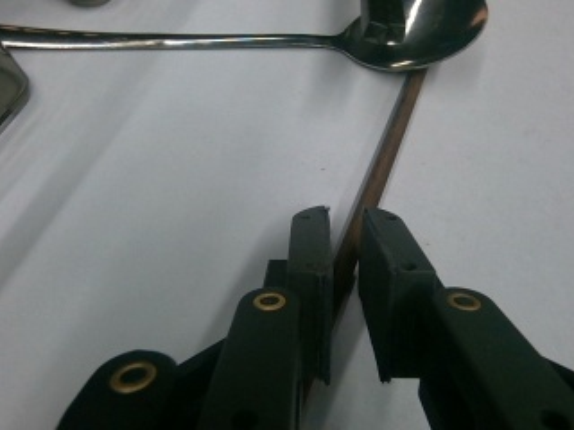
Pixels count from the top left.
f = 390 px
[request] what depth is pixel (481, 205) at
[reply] 12.0 centimeters
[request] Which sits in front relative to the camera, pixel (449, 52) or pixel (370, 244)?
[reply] pixel (370, 244)
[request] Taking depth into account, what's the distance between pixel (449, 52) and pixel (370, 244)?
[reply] 8.5 centimeters
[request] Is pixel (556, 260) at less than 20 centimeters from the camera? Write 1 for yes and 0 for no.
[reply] 1
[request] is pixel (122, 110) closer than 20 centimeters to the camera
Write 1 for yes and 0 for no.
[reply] 1
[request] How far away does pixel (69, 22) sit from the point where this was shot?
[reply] 14.3 centimeters
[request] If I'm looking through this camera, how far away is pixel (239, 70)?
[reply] 13.8 centimeters
